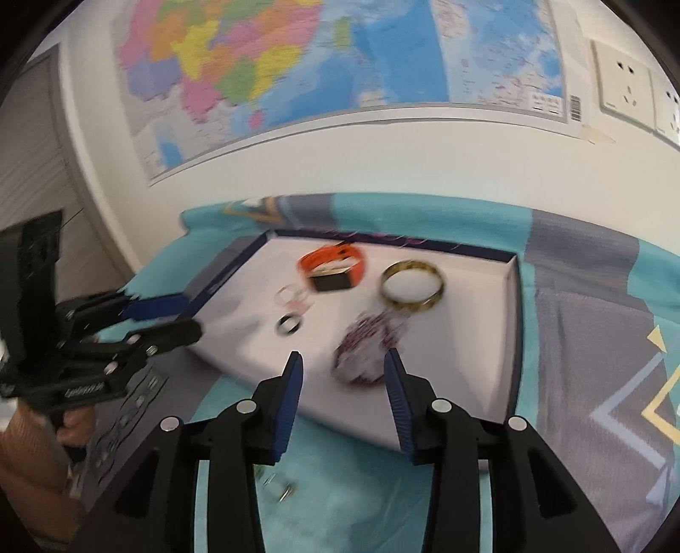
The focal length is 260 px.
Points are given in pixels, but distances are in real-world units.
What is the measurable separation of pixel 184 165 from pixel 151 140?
16.2 cm

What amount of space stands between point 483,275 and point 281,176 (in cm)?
31.7

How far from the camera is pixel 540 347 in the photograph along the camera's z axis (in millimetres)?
158

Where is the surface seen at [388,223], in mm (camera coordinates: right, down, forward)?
(58, -88, 317)

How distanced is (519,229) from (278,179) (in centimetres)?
34.7

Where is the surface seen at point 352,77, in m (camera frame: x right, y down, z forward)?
(0.013, -0.250, 0.226)

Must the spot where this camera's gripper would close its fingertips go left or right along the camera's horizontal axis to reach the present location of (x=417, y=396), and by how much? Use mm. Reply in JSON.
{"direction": "right", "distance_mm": 26}

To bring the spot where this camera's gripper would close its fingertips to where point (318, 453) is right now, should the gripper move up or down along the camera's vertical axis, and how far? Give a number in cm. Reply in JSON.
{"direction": "down", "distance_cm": 6.7}

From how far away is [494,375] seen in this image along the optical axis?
15.6 cm

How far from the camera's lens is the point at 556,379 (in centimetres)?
13.6

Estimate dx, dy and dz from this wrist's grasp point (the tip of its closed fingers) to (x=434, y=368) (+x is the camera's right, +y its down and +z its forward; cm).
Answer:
(6.6, 1.7, 4.5)

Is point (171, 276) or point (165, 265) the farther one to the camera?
point (165, 265)

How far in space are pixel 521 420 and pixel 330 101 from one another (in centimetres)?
34.8

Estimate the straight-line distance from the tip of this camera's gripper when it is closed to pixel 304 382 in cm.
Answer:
7.4

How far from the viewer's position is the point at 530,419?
0.409 ft

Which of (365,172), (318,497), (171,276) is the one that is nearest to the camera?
(318,497)

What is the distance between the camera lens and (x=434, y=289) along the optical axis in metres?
0.228

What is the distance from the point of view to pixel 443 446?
60 millimetres

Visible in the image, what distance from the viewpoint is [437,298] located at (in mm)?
214

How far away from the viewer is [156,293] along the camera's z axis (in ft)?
1.145

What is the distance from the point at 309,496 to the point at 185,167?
2.038 feet

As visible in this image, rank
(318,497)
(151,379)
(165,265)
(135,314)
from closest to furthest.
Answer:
(318,497) < (135,314) < (151,379) < (165,265)

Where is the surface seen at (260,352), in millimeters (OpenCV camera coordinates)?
(-72, 52, 219)

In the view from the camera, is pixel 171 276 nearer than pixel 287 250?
No

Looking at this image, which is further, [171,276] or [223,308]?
[171,276]

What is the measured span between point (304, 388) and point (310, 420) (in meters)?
0.027

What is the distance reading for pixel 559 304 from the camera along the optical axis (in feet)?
0.579
